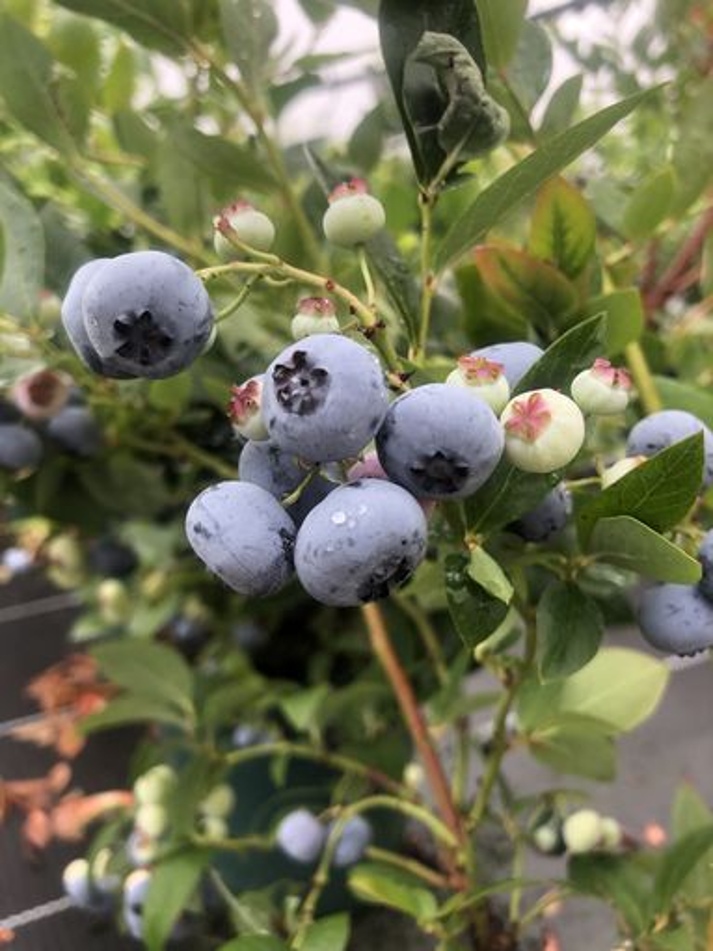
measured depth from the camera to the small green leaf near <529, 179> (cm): 18.6
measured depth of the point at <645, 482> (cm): 18.0
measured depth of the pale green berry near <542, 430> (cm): 17.2
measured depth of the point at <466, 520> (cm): 18.8
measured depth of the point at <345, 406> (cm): 16.0
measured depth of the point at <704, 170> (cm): 26.7
